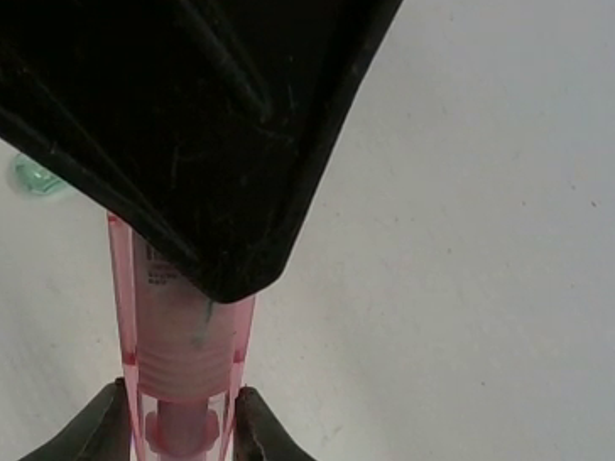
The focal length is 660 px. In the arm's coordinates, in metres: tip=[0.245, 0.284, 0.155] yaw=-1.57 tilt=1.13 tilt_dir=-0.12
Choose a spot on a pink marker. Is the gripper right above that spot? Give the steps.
Pink marker: at (181, 340)
Where the gripper would land: (182, 399)
Error right in the image ≈ -0.005 m
Error up in the image ≈ 0.009 m
Image right, in the arm's axes = (cos(yaw), sin(yaw)) = (cos(-1.57), sin(-1.57)) = (0.001, -1.000)
Image up, in the arm's axes = (-sin(yaw), cos(yaw)) = (1.000, 0.001)
Move = error right · image right + error up · image up = -0.005 · (0.001, -1.000) + 0.009 · (1.000, 0.001) = (0.009, 0.005) m
Target = tip + move = (0.245, 0.284) + (0.009, 0.005) = (0.254, 0.289) m
Distance to move = √(0.009² + 0.005²) = 0.010 m
Lined up (within 0.02 m)? 0.010 < 0.02, so yes
